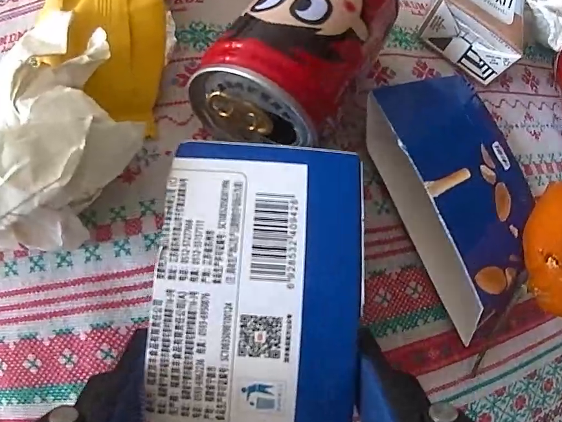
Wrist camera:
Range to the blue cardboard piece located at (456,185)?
About 13.3cm from the camera.

